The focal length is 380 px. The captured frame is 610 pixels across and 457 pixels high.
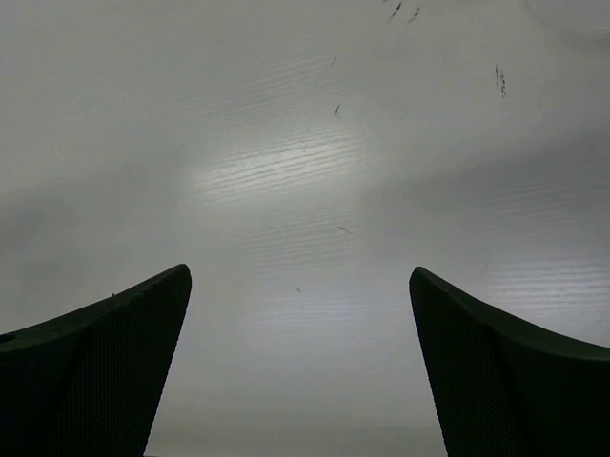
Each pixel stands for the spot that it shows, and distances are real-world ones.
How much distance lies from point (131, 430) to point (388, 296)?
0.812 ft

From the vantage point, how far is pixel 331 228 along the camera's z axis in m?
0.322

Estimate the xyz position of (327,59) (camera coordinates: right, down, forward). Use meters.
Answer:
(0.009, -0.131, 0.291)

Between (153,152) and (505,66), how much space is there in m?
0.306

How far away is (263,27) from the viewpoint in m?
0.299

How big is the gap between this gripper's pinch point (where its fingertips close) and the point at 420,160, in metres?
0.179

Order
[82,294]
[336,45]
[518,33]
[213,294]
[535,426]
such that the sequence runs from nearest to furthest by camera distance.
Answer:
[535,426], [518,33], [336,45], [213,294], [82,294]

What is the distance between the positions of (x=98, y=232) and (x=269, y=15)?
282mm

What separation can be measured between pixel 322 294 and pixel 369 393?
0.105m

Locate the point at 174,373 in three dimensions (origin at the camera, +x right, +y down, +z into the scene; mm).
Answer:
(-158, 165, 414)

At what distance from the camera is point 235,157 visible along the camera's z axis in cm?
33.1

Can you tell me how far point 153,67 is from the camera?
1.094 ft

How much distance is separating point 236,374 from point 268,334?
6.5 cm

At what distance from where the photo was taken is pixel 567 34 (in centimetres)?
24.6

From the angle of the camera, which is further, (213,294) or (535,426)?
(213,294)

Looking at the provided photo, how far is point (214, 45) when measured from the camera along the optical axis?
31.4 centimetres

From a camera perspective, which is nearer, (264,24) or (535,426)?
(535,426)

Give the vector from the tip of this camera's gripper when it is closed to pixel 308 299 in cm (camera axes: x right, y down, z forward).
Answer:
(-0.1, 4.8, 19.5)

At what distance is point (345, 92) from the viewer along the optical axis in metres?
0.293

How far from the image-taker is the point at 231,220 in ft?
1.139

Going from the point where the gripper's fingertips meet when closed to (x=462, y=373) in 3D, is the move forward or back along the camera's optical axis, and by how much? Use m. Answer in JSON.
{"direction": "back", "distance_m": 0.053}

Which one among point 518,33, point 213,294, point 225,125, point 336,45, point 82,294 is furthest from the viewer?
point 82,294

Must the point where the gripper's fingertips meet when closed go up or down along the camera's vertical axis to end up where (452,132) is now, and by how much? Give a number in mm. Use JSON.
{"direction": "up", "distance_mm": 89}

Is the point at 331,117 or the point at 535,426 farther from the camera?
the point at 331,117

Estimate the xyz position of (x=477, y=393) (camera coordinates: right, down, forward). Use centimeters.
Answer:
(3.8, 4.0, 8.7)

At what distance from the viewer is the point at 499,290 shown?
0.294 metres

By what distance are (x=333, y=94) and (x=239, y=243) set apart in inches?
6.20
